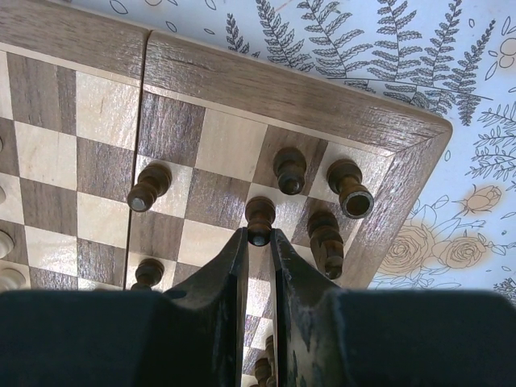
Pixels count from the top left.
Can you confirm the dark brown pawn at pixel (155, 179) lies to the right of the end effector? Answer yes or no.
no

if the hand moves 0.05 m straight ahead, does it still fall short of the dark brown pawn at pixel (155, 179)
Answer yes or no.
no

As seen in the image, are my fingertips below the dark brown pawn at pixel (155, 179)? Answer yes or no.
yes

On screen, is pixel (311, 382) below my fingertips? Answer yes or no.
yes

